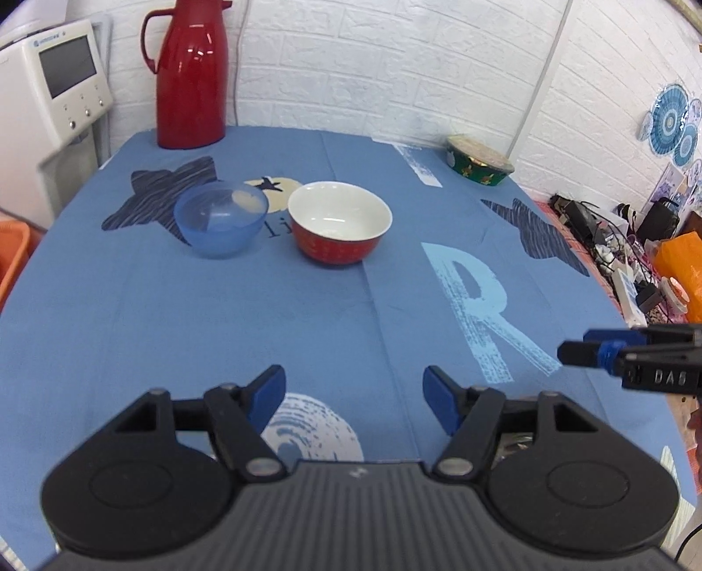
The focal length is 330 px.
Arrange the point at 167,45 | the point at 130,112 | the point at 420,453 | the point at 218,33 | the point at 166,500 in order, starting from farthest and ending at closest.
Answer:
the point at 130,112, the point at 218,33, the point at 167,45, the point at 420,453, the point at 166,500

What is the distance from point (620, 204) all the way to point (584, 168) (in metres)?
0.336

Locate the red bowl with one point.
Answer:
(340, 229)

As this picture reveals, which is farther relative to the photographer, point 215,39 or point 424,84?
point 424,84

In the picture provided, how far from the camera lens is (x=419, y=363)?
0.927 ft

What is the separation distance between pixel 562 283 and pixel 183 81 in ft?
2.269

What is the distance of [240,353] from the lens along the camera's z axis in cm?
24.8

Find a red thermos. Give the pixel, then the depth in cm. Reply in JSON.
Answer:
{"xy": [192, 75], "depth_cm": 39.5}

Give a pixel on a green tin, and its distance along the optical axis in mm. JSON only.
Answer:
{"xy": [479, 160], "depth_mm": 582}

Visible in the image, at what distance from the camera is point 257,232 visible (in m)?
0.317

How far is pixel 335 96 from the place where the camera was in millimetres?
580

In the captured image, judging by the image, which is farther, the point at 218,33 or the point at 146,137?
the point at 146,137

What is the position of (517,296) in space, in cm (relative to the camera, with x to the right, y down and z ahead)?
(19.7, 0.5, 38.5)

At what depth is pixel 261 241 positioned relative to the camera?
344 mm

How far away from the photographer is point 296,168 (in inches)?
18.93

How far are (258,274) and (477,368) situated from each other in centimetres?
23.1

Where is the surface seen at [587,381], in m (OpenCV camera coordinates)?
(0.267, 0.105, 0.311)

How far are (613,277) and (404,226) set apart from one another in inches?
25.56

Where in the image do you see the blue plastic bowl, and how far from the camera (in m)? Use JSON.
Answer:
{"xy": [220, 220], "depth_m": 0.343}

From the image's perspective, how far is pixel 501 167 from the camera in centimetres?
59.2

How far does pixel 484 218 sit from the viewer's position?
1.673 ft
